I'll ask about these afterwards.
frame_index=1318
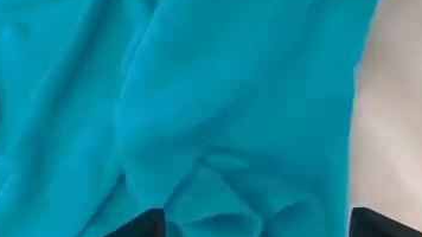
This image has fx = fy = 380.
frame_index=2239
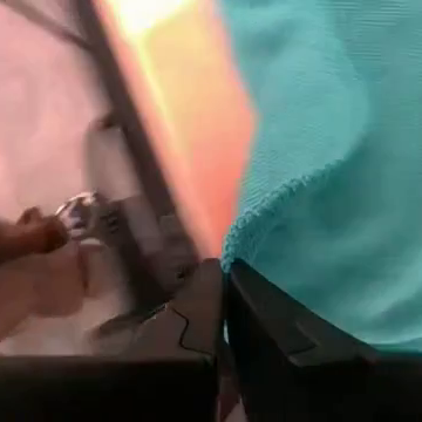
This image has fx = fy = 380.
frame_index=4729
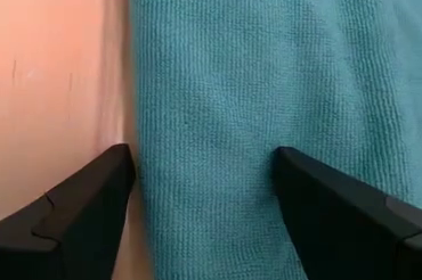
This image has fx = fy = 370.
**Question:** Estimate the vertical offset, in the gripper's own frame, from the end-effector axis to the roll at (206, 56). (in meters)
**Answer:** up by 0.030

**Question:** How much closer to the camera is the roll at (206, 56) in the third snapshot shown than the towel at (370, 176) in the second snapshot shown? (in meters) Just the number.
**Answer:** 0.021

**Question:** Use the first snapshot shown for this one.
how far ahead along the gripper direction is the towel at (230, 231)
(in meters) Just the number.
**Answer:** 0.125

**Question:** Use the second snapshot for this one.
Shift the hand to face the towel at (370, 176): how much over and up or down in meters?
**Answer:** right by 0.050 / up by 0.022

